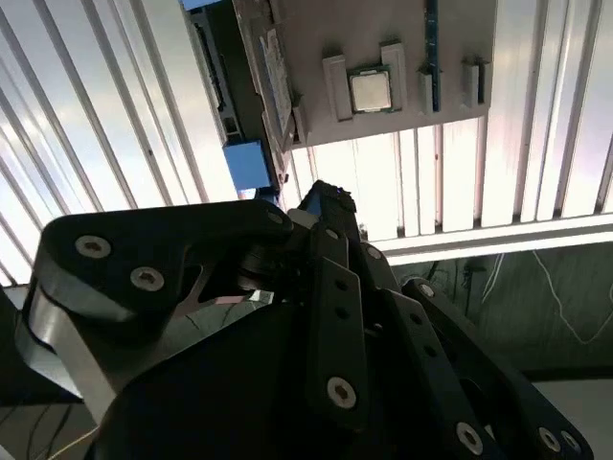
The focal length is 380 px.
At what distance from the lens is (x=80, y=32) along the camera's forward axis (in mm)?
321

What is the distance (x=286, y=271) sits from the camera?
112 millimetres

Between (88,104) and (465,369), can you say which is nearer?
(465,369)

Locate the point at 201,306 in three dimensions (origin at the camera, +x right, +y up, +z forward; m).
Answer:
(-0.026, -0.020, 0.097)

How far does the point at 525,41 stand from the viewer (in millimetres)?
309

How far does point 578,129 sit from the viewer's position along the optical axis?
344mm

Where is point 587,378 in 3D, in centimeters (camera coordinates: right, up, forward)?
(129.6, -68.6, 172.0)

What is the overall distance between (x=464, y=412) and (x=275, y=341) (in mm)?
38

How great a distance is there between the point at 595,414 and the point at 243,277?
2.055 meters

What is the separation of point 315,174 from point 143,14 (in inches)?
8.02

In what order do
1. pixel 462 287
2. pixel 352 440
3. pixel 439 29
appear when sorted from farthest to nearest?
pixel 462 287 > pixel 439 29 > pixel 352 440

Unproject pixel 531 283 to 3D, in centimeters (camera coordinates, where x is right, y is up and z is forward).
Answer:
(87.9, -21.3, 146.4)

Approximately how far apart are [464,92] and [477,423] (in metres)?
0.309

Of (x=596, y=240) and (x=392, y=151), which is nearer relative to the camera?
(x=392, y=151)

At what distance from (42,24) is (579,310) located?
1858 millimetres

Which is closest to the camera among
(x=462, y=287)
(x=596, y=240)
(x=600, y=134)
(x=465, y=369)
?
(x=465, y=369)

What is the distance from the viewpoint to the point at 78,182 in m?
0.397

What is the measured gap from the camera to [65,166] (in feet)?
1.272

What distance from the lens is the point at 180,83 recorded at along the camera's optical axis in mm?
340

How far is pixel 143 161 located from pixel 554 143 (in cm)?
39.8

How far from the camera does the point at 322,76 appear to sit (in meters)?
0.322

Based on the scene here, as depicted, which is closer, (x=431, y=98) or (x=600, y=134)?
(x=431, y=98)

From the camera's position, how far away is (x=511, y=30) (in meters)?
0.305
